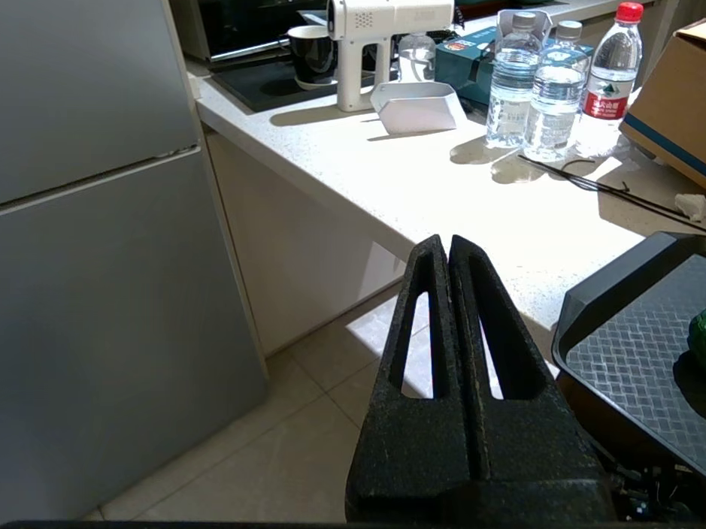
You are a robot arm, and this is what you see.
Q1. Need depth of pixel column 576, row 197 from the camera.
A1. Estimated at 63.3 centimeters.

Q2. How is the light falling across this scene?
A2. Strong sunlight brightens part of the countertop and floor, leaving other areas in shadow.

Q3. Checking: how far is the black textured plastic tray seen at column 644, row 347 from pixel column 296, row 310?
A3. Roughly 109.2 centimeters in a straight line.

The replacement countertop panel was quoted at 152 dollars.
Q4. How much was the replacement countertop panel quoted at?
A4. 152 dollars

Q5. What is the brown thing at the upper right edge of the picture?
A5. A cardboard box

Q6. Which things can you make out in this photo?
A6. There are clear plastic bottles, a dark mug, a white handheld-style device, a cardboard box, a black tray, a white countertop, grey panels, a tiled floor and a black gripper.

